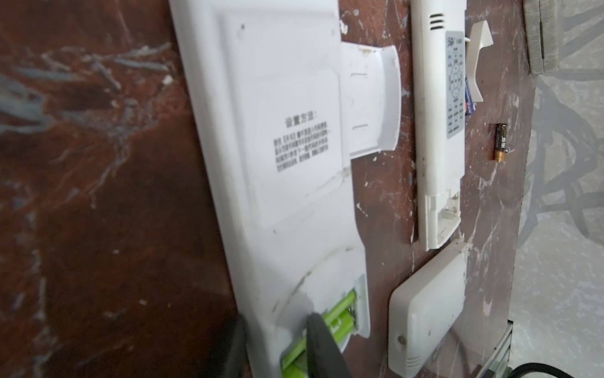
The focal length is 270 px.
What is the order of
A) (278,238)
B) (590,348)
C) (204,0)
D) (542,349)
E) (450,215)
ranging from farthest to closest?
(542,349), (590,348), (450,215), (278,238), (204,0)

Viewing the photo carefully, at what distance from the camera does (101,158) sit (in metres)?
0.061

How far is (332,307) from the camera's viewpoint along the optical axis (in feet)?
0.361

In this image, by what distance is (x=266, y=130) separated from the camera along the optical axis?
7.8 centimetres

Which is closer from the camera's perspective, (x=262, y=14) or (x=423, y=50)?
(x=262, y=14)

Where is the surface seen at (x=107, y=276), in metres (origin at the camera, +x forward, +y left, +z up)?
(0.066, 0.049, -0.021)

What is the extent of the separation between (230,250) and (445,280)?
7.38 inches

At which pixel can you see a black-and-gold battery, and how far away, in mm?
[500, 142], 360 mm

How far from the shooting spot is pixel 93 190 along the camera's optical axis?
0.061 metres

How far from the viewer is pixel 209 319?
0.089 meters

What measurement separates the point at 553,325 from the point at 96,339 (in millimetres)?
782

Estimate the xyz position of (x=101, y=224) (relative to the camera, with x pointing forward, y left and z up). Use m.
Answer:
(0.063, 0.050, -0.008)

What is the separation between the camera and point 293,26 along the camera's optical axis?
0.079 metres

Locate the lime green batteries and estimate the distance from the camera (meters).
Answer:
(340, 316), 0.115 meters

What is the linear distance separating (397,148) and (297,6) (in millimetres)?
115

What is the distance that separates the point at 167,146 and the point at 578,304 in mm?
773

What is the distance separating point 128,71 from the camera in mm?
63

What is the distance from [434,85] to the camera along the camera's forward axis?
0.169 meters

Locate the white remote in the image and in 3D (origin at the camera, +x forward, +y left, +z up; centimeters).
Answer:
[266, 98], at (7.6, 1.0, 2.4)

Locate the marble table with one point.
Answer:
[33, 141]

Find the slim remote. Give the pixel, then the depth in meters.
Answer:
[436,120], 0.176 meters
